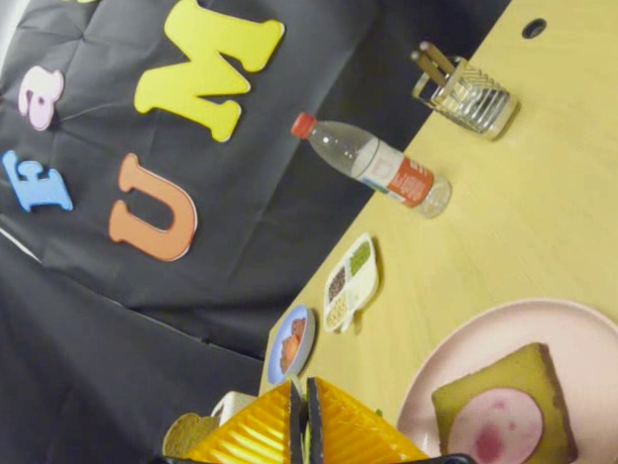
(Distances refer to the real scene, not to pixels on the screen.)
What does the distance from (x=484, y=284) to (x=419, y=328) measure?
101 millimetres

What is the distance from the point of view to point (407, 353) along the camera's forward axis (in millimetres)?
334

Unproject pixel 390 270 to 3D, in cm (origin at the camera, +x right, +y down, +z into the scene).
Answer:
(12.6, 6.9, 49.4)

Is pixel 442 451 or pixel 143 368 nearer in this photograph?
pixel 442 451

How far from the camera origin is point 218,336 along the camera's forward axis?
108.7 centimetres

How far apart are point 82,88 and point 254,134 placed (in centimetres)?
58.6

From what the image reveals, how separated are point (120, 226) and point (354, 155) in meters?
0.860

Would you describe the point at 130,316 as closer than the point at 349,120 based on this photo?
No

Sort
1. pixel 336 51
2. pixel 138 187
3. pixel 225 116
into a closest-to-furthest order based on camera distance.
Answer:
pixel 336 51 → pixel 225 116 → pixel 138 187

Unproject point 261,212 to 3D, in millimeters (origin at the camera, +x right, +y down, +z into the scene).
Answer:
(-129, -59, 867)

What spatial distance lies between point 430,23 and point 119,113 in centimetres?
84.6

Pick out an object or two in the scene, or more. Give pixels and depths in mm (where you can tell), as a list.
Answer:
- glass holder (471, 97)
- blue plate (291, 344)
- wooden table (551, 170): 255 mm
- pink plate (603, 352)
- small compartment dish (350, 279): 579 mm
- plastic bottle (375, 163): 385 mm

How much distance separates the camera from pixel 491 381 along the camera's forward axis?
189mm

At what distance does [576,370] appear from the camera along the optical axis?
13.1 cm

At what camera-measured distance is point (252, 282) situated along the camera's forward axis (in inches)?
38.73

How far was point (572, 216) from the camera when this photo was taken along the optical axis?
20.9 centimetres

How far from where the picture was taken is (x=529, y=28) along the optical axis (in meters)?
0.357

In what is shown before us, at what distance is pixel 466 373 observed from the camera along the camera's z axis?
8.96 inches
